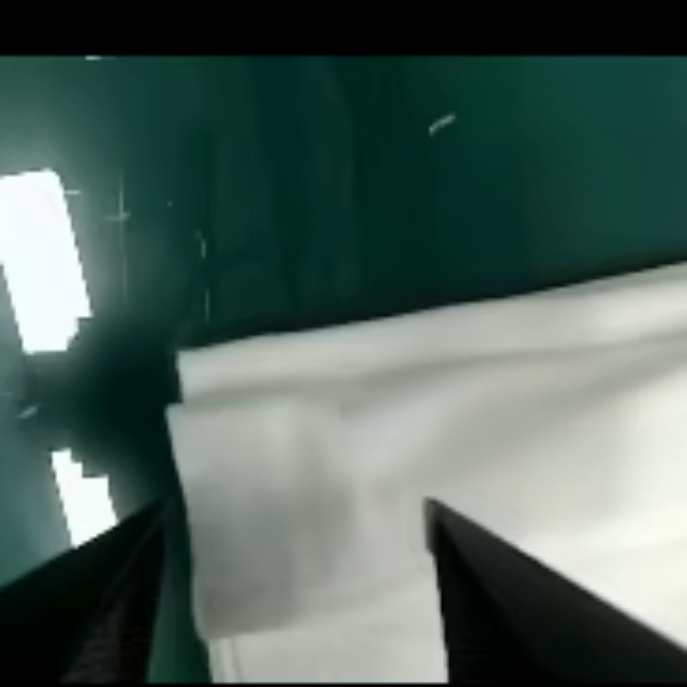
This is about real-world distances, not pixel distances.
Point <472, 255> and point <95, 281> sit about 8.4 centimeters from each other.
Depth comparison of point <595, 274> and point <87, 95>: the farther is point <595, 274>.
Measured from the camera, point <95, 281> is 19.1 centimeters away.
